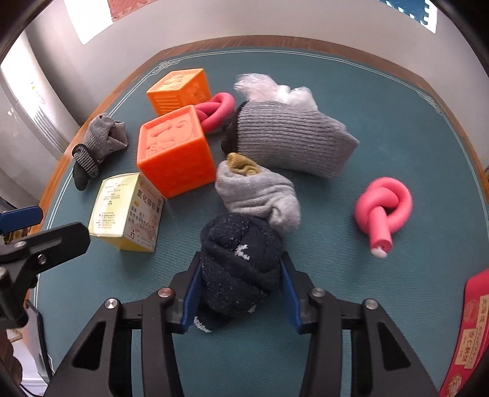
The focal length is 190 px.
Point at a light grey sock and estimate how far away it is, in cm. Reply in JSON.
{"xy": [260, 192], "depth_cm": 11.7}
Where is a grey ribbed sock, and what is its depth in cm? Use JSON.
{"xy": [290, 140], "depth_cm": 12.4}
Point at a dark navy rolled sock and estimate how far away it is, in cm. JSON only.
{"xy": [241, 262], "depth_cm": 9.3}
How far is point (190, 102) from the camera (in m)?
0.183
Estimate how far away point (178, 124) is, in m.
0.133
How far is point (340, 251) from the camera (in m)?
0.125
